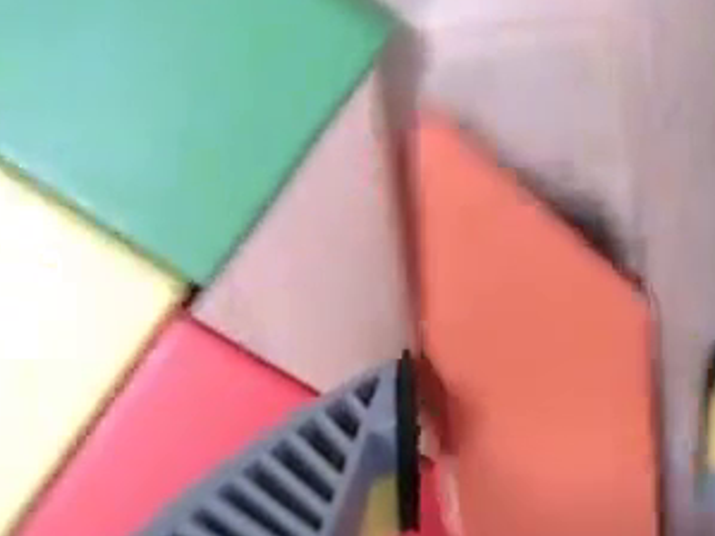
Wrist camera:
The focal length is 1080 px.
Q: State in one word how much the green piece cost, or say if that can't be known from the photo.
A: Unknown
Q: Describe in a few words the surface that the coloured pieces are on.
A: A pale, pinkish-beige surface
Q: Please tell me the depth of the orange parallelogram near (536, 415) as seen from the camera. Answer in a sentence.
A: It's roughly 4.9 inches from the lens.
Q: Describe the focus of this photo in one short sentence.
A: The photo is somewhat blurry, with soft edges throughout.
